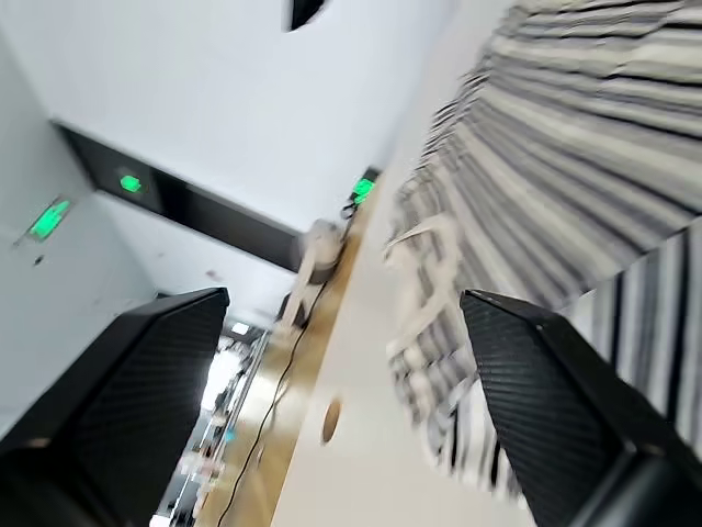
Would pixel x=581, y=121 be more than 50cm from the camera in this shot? no
